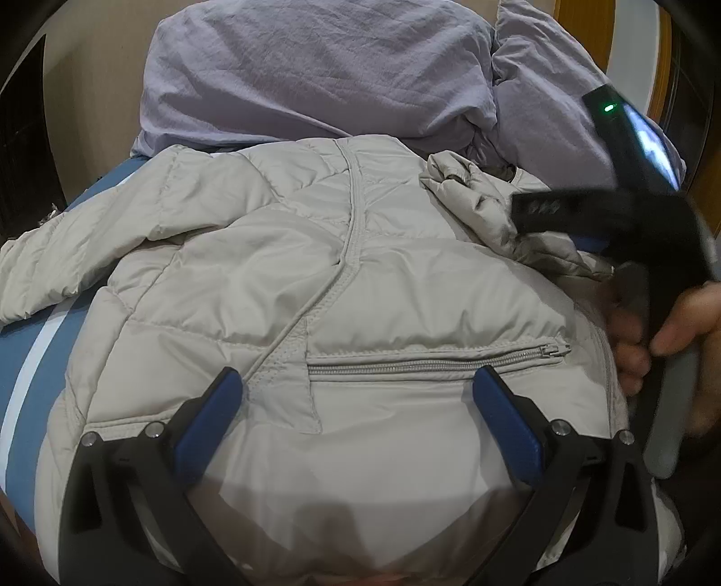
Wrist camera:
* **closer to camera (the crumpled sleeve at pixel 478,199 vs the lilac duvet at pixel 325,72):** crumpled sleeve
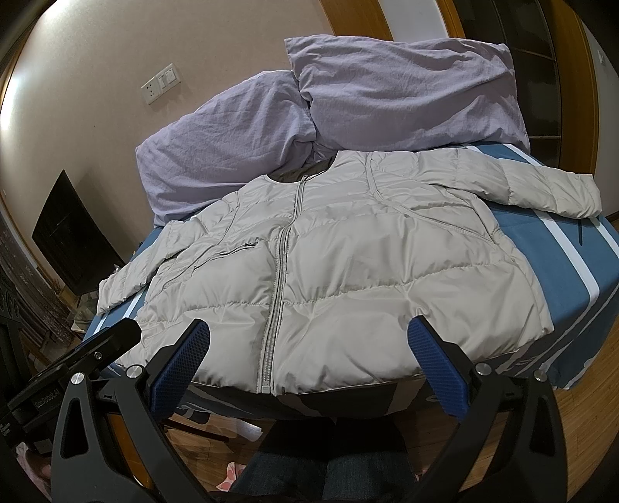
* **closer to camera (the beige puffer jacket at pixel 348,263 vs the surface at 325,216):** beige puffer jacket at pixel 348,263
